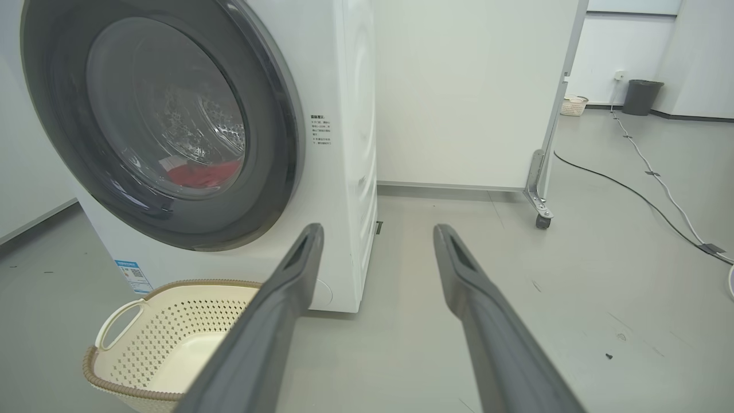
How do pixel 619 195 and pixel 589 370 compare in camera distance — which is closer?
pixel 589 370

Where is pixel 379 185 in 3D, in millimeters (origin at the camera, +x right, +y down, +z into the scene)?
(55, -174, 1208)

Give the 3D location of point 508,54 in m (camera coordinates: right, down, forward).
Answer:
(0.406, -0.492, 0.802)

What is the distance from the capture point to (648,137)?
5.679 feet

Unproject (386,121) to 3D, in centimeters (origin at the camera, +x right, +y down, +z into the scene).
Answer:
(6.7, -35.4, 95.9)

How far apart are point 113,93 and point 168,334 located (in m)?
0.45

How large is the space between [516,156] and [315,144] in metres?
0.81

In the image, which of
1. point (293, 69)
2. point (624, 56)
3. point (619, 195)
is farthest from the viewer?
point (624, 56)

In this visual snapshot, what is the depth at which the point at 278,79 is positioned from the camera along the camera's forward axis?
355 mm

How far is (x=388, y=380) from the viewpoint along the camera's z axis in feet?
1.76

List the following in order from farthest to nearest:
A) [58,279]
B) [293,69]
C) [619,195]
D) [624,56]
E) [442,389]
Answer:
[624,56] > [619,195] > [58,279] > [442,389] > [293,69]

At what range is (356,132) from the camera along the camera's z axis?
49.3 cm

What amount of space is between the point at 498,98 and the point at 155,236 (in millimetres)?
969

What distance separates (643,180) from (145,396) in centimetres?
182.5

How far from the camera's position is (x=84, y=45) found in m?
0.40

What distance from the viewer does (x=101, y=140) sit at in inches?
18.83

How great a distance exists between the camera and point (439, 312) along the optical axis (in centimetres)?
67.1

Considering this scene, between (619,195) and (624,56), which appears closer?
(619,195)

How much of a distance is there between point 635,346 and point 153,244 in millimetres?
1033

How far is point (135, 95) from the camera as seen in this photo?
0.47 metres

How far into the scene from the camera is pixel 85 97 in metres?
0.45

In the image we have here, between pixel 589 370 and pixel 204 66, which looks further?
pixel 589 370

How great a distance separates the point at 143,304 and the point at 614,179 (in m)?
1.74
